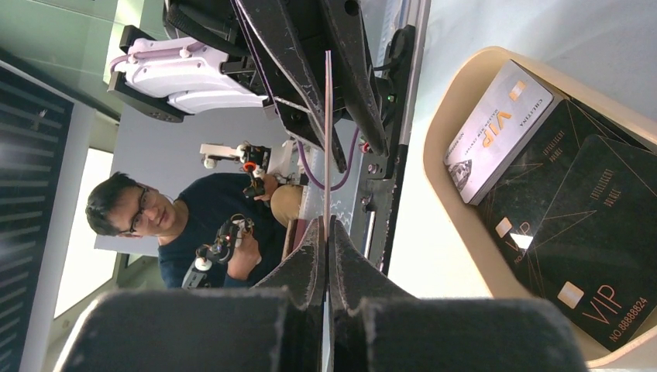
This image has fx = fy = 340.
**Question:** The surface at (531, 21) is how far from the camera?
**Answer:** Approx. 9.4 inches

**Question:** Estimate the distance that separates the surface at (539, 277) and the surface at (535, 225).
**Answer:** Approx. 1.1 inches

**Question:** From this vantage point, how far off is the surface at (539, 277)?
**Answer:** Approx. 6.9 inches

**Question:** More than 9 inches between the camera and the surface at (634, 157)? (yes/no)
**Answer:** No

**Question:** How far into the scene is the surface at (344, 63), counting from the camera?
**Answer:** Approx. 6.8 inches

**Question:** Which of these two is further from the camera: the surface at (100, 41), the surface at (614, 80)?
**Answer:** The surface at (100, 41)

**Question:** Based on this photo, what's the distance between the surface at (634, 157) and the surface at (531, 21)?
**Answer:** Approx. 5.8 inches

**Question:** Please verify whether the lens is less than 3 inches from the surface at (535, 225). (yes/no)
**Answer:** No

